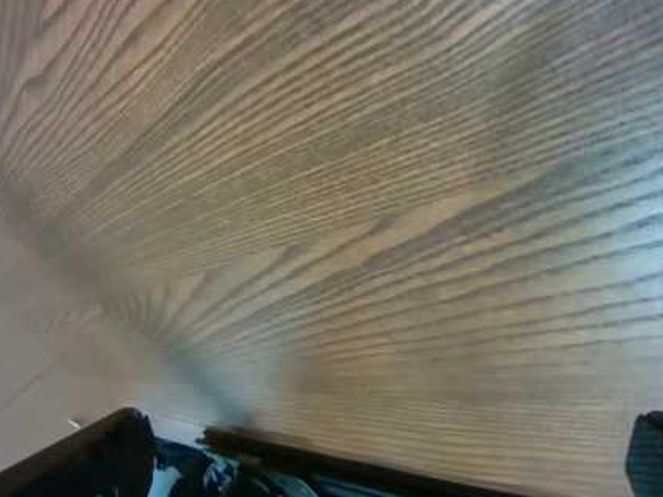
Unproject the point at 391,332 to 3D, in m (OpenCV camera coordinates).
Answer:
(0.033, 0.045, 0.272)

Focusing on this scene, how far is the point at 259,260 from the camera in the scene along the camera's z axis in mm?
306

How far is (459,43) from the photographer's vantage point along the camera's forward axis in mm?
151

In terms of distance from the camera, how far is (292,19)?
7.28 inches

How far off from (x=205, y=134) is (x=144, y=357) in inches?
16.20

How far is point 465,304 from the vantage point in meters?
0.223

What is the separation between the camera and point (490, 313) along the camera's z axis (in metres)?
0.217

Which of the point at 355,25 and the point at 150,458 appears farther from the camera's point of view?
the point at 355,25

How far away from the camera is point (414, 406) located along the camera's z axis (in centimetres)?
30.8

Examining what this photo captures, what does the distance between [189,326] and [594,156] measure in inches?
14.75

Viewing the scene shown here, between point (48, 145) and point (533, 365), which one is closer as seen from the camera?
point (533, 365)

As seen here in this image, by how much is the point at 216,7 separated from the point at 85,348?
2.162 ft

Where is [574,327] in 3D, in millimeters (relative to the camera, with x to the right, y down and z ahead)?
(96, 32, 193)

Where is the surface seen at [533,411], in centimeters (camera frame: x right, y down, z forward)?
(9.9, 8.0, 24.1)

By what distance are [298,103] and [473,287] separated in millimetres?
105

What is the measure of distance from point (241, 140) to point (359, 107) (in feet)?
0.250

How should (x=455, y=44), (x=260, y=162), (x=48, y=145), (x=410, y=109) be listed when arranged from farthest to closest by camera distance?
(x=48, y=145) → (x=260, y=162) → (x=410, y=109) → (x=455, y=44)

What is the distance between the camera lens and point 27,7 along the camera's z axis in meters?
0.284

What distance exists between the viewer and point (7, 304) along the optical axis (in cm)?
88.2

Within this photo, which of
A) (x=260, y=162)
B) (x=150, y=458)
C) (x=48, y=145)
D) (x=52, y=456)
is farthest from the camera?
(x=48, y=145)

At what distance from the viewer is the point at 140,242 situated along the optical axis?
396mm

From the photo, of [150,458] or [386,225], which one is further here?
[386,225]

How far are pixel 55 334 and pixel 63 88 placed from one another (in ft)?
1.936
